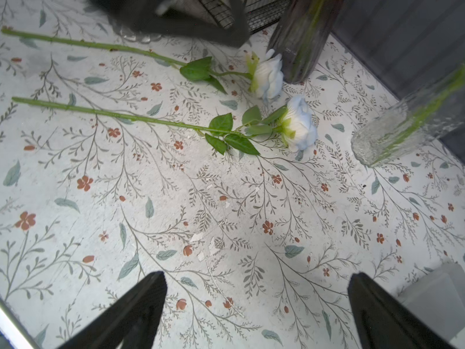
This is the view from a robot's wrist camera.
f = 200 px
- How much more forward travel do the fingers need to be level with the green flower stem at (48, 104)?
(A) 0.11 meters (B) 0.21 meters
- (B)
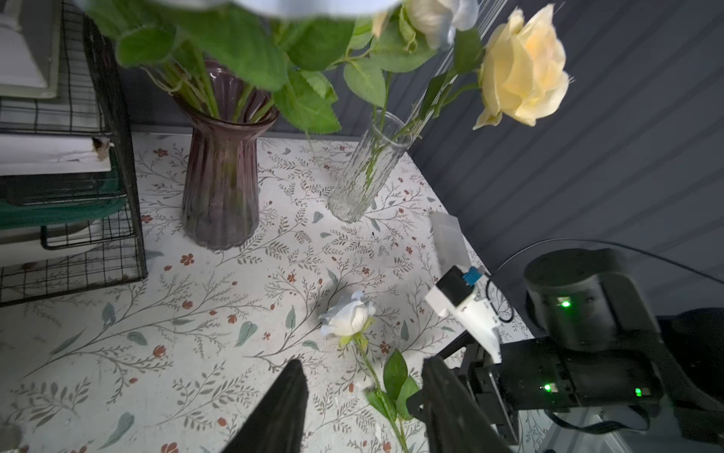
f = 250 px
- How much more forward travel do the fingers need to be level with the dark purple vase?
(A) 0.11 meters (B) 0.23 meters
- (B)
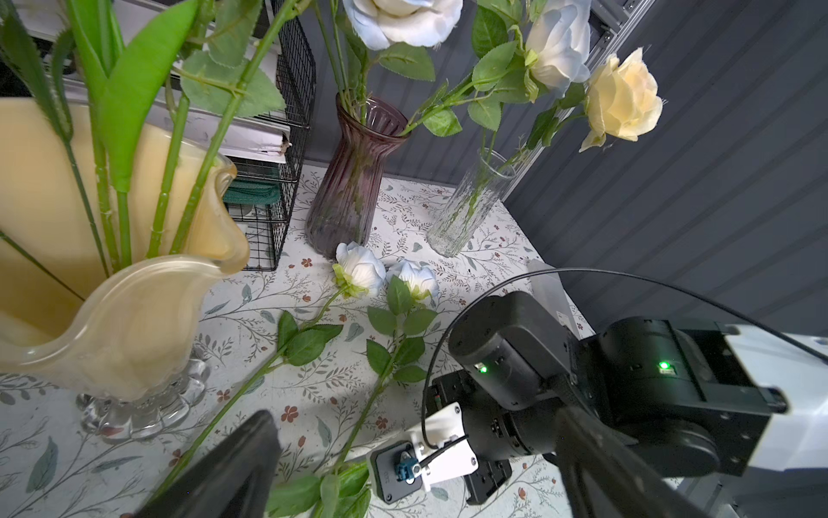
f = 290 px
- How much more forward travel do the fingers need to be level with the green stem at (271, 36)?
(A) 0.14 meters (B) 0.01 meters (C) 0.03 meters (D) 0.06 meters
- (A)
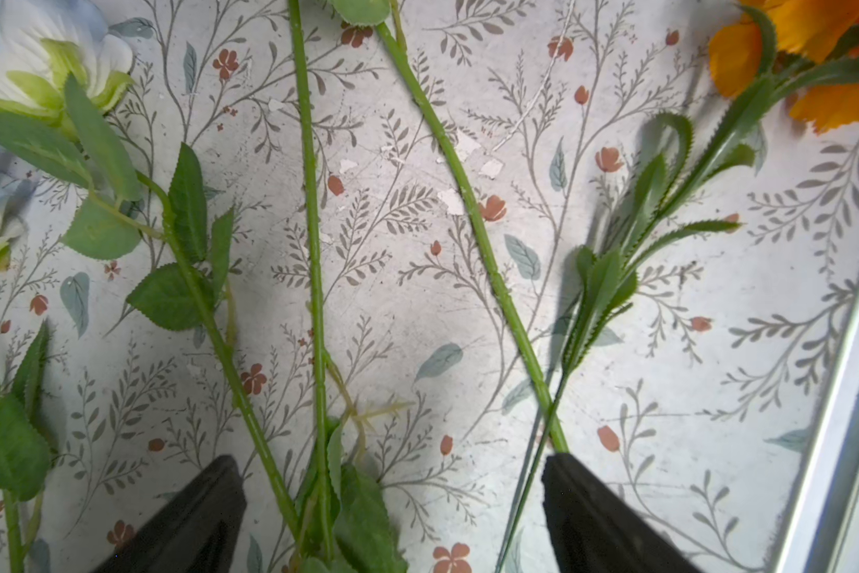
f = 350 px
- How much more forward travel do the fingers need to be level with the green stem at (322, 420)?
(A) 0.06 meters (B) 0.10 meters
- (A)
